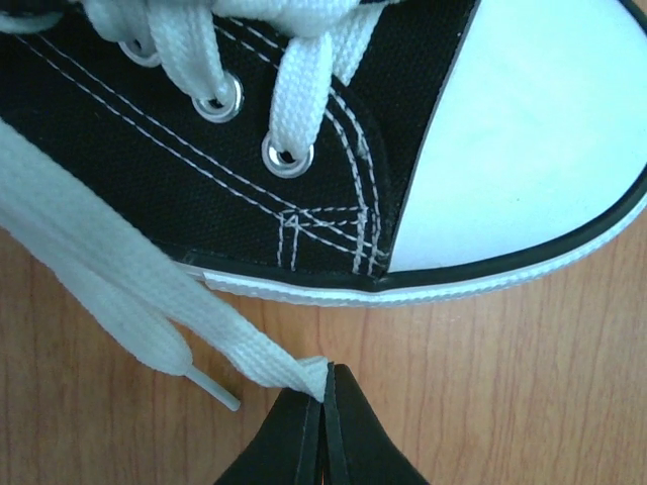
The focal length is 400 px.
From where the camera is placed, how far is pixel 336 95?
0.219 ft

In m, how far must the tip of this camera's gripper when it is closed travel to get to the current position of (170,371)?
0.04

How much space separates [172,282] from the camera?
0.08 metres

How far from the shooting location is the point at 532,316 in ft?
0.39

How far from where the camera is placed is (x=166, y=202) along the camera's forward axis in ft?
0.25

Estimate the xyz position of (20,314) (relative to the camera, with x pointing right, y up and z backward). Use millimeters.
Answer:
(-76, -18, -99)

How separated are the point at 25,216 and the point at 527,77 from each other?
0.296ft

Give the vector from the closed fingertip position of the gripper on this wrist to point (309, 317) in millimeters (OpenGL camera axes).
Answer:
(-3, 14, -13)

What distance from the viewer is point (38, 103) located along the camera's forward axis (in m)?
0.07

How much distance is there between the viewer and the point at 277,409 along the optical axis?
68mm

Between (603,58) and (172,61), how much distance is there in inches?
2.92

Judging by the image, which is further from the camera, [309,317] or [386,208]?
[309,317]

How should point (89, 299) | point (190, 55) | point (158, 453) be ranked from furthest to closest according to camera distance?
1. point (158, 453)
2. point (89, 299)
3. point (190, 55)

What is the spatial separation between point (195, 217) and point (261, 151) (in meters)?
0.02

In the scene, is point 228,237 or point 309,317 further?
point 309,317

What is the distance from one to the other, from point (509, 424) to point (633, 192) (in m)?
0.08

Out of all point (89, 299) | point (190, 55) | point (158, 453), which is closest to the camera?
point (190, 55)

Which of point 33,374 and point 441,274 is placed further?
point 33,374

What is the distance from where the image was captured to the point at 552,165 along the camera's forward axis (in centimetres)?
7.2

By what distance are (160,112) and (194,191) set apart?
1.6 cm

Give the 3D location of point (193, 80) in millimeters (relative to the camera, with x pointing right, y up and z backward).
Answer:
(-21, 28, -66)

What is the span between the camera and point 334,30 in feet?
0.21

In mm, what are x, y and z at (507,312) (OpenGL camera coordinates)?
(56, -20, -116)

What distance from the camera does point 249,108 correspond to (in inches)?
2.76

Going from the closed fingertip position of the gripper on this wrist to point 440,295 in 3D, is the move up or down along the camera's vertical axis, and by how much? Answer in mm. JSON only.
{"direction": "up", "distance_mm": 23}

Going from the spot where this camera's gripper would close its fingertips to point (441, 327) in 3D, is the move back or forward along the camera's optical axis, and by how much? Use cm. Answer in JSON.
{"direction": "forward", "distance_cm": 1.9}

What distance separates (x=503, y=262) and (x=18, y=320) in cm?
11.6
